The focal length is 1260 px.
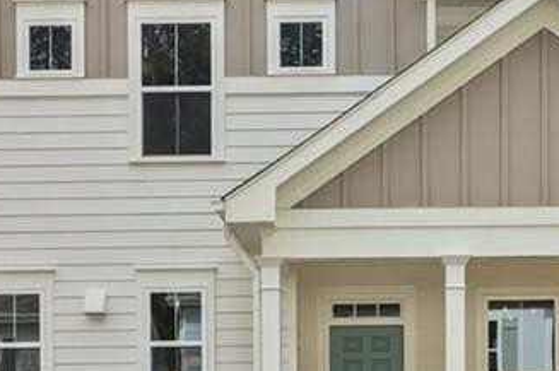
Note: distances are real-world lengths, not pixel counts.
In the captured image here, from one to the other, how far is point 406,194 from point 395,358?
2.48 meters

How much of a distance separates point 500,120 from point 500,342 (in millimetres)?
2958

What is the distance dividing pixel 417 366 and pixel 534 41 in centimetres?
383

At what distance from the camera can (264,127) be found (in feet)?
45.1

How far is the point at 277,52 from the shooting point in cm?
1379

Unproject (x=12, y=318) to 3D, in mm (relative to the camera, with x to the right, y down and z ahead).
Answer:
(-2864, 1434, 13792)

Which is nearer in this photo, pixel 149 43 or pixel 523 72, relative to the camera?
pixel 523 72

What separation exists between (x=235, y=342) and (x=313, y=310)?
0.91 m

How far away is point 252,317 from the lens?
13550 millimetres

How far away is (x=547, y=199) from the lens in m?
11.8

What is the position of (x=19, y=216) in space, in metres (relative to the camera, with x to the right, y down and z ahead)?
(-2.80, 0.33, 13.83)

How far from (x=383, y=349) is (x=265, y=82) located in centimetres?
317

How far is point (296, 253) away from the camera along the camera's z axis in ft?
38.9

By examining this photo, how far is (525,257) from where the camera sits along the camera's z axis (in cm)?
1177

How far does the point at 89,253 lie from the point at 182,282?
1052 millimetres

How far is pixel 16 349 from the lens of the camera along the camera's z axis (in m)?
13.7

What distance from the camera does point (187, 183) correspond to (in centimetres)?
1373

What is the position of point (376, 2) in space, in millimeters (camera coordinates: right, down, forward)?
(1068, -2004, 13707)

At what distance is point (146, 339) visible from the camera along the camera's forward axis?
44.7ft
